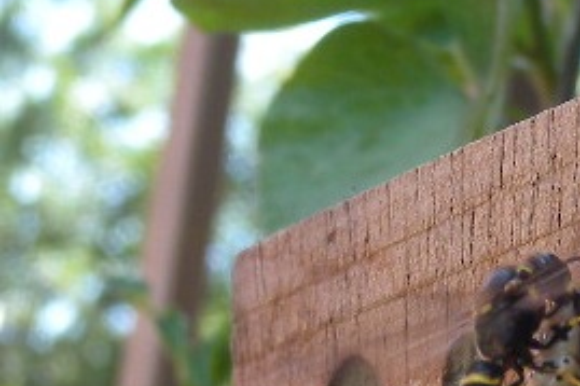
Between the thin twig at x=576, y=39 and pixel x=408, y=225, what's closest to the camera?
pixel x=408, y=225

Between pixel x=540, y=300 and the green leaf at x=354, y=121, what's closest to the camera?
pixel x=540, y=300

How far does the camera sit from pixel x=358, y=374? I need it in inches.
about 7.5 inches

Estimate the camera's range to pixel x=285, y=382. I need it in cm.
about 19.6 centimeters

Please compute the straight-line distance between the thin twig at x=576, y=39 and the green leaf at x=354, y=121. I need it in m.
about 0.020 meters

